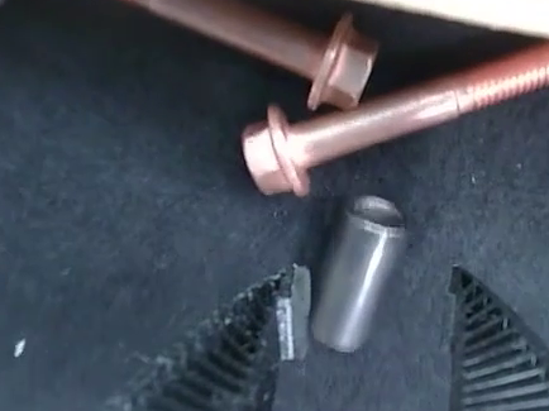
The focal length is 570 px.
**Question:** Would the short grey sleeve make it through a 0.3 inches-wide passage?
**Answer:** no

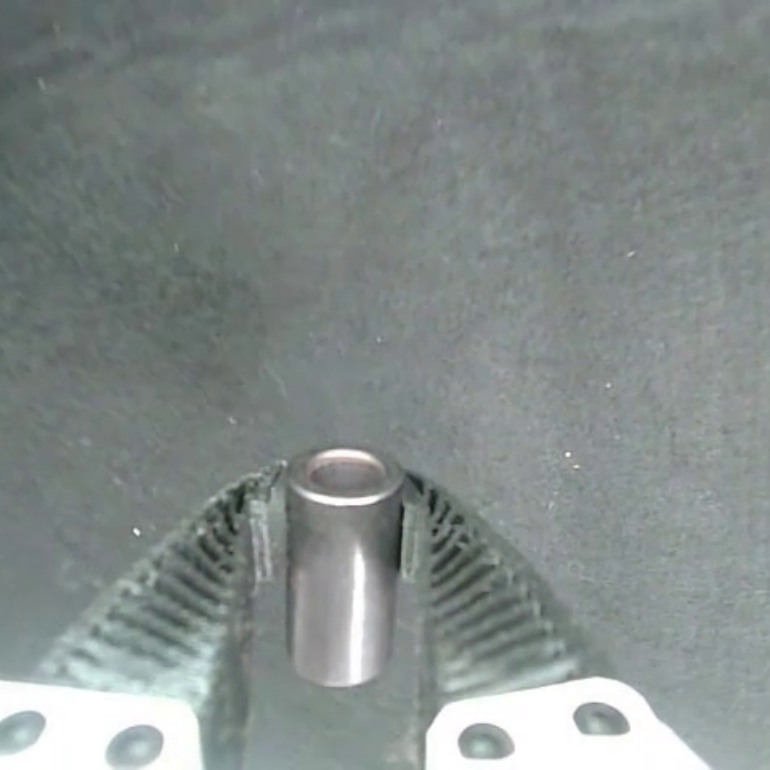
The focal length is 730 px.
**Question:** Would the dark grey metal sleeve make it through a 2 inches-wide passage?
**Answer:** yes

